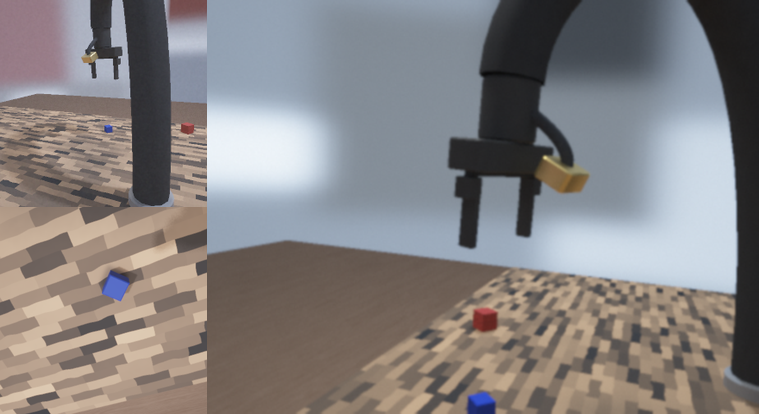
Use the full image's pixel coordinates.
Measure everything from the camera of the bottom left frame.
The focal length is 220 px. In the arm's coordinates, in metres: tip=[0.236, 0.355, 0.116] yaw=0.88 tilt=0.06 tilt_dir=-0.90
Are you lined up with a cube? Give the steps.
Cube: pixel (115, 285)
Spot straight below the gripper: (116, 278)
Offset right in the picture ≈ -0.002 m
Offset up in the picture ≈ -0.009 m
Picture right, in the arm's axes = (cos(yaw), sin(yaw)) = (cos(0.88), sin(0.88)) = (0.637, 0.771)
Picture up, in the arm's axes = (-sin(yaw), cos(yaw)) = (-0.771, 0.637)
Move = offset right × picture right + offset up × picture up = -0.002 × (0.637, 0.771) + (-0.009) × (-0.771, 0.637) = (0.006, -0.007) m
Goal = tip + move = (0.236, 0.355) + (0.006, -0.007) = (0.242, 0.348) m
Length of the move = √(0.006² + (-0.007)²) = 0.009 m
Lined up (within 0.02 m)? 0.009 < 0.02, so yes
